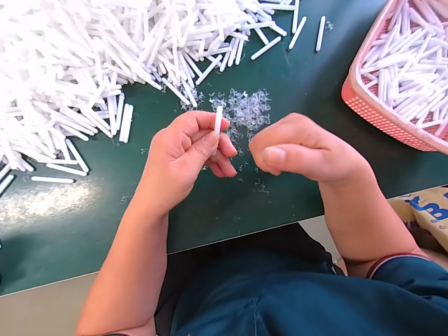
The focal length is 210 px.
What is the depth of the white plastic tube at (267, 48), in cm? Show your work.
Edge pixels: (250, 59), (281, 37)
Real size ≈ 6.2 cm
Size in the image = sqrt((281 - 250)^2 + (59 - 37)^2) = 38 px
Depth = focal length * real size / size in the image = 210 * 6.2 / 38 = 34.3 cm
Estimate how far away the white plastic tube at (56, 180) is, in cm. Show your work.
Edge pixels: (31, 178), (75, 181)
Real size ≈ 6.7 cm
Size in the image = sqrt((75 - 31)^2 + (181 - 178)^2) = 44 px
Depth = focal length * real size / size in the image = 210 * 6.7 / 44 = 32.0 cm
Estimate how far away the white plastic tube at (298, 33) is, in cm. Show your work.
Edge pixels: (305, 16), (289, 50)
Real size ≈ 6.2 cm
Size in the image = sqrt((305 - 289)^2 + (50 - 16)^2) = 38 px
Depth = focal length * real size / size in the image = 210 * 6.2 / 38 = 34.3 cm
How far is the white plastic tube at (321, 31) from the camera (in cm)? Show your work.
Edge pixels: (323, 15), (317, 52)
Real size ≈ 6.1 cm
Size in the image = sqrt((323 - 317)^2 + (52 - 15)^2) = 37 px
Depth = focal length * real size / size in the image = 210 * 6.1 / 37 = 34.6 cm
